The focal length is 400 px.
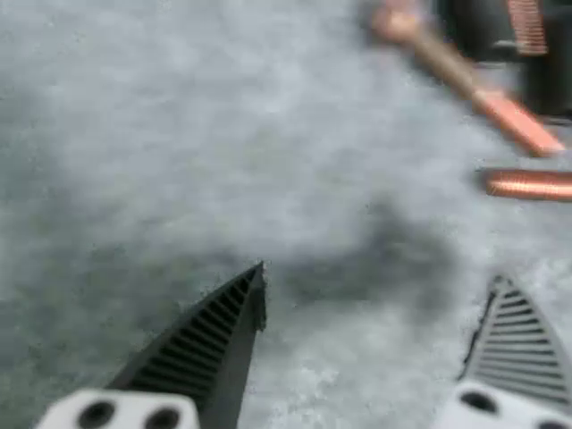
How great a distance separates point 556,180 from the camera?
0.14 m

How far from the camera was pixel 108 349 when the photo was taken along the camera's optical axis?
138 millimetres

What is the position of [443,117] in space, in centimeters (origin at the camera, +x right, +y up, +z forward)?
(5.6, 3.4, 14.5)

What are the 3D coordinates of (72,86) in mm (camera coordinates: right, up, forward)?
(-77, 46, 146)

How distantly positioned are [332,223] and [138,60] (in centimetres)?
9.2

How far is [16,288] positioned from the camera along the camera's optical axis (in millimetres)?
139

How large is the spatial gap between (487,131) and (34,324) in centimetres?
17.2

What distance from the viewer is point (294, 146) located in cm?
14.4

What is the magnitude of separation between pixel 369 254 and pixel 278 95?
0.07 meters

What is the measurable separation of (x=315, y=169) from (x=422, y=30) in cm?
6.2

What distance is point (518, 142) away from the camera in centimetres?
14.3

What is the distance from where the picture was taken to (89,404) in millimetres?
74

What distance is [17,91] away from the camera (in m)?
0.15

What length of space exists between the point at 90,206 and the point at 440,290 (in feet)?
0.41

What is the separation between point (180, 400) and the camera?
0.242ft

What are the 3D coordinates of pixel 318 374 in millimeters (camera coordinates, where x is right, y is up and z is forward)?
(11, -54, 137)

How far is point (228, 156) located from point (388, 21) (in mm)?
73

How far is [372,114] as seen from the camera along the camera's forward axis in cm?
14.5
